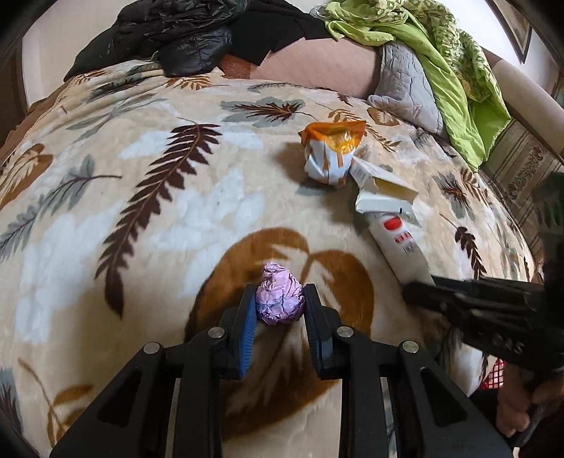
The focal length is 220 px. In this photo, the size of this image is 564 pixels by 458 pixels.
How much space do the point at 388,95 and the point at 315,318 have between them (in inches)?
25.40

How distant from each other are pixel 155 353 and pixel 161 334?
0.145 feet

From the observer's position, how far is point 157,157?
18.0cm

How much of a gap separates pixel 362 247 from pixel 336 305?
6.0 cm

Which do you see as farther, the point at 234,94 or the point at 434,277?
the point at 234,94

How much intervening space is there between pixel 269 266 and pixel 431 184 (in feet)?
1.044

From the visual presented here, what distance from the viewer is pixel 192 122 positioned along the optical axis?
0.759ft

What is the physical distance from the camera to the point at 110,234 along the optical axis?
0.404 feet

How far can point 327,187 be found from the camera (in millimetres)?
212

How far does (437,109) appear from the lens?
0.455 m

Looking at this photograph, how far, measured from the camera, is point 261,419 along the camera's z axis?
83 mm

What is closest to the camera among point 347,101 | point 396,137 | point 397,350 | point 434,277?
point 397,350

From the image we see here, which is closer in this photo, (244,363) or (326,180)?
(244,363)

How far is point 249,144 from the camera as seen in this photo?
226 mm

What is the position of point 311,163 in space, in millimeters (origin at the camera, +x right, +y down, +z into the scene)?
(28, -66, 191)

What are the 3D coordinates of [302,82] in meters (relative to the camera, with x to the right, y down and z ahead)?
(0.060, -0.420, 0.488)

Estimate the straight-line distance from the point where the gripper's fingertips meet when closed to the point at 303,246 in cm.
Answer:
4.3

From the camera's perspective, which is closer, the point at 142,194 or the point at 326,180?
the point at 142,194

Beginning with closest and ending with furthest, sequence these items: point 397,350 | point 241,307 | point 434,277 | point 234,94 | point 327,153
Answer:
point 397,350 < point 241,307 < point 434,277 < point 327,153 < point 234,94

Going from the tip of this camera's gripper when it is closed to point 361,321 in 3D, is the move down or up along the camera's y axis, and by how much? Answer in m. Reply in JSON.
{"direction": "down", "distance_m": 0.023}

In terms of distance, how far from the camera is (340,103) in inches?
16.31

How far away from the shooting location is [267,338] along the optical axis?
0.368ft

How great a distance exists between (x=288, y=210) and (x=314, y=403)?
14.5 cm

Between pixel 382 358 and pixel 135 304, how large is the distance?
0.129 meters

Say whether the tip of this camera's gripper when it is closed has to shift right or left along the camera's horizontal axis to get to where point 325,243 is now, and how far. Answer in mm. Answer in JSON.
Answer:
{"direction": "right", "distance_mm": 35}

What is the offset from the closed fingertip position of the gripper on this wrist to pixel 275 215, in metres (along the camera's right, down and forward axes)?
(-0.004, -0.050, 0.043)

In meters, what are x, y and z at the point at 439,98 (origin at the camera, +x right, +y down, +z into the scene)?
(0.498, -0.430, 0.443)
